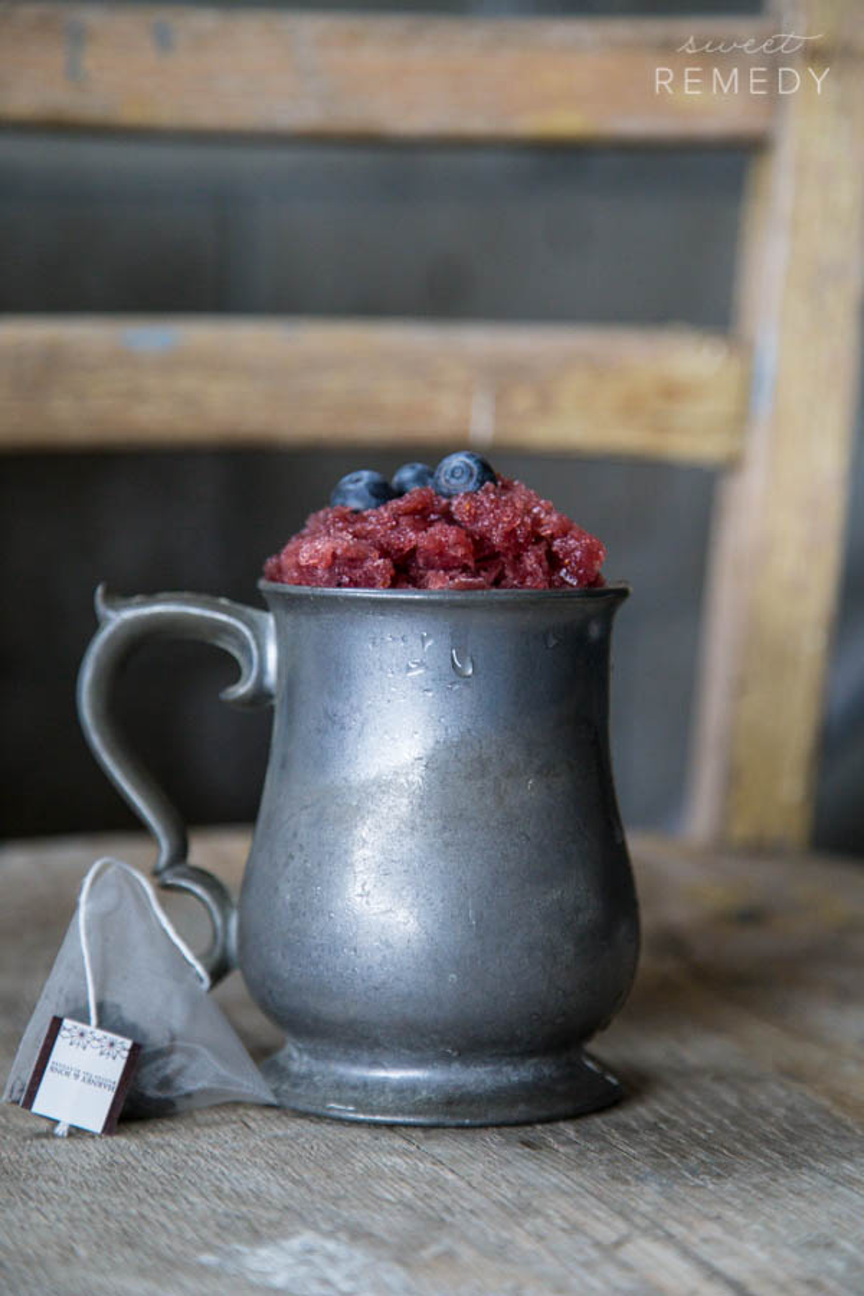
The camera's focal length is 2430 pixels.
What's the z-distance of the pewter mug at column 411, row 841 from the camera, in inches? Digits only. 20.9
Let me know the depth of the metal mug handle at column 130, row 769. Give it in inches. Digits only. 22.6
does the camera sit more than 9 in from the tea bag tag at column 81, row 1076 yes
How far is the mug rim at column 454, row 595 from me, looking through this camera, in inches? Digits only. 20.7
